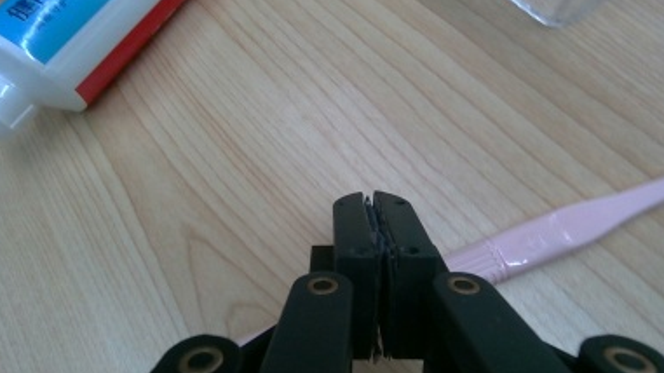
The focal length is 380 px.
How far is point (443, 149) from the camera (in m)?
0.124
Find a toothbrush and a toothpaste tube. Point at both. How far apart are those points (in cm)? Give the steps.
Toothbrush: pixel (501, 257), depth ~ 11.0 cm
Toothpaste tube: pixel (58, 40), depth ~ 12.5 cm
Difference across the image ~ 15.7 cm
Depth difference = 12.5 - 11.0 = 1.5 cm
Distance = sqrt(difference across the image**2 + depth difference**2) = sqrt(15.7**2 + 1.5**2) = 15.8 cm
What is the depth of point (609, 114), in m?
0.121
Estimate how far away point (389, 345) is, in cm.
7.7
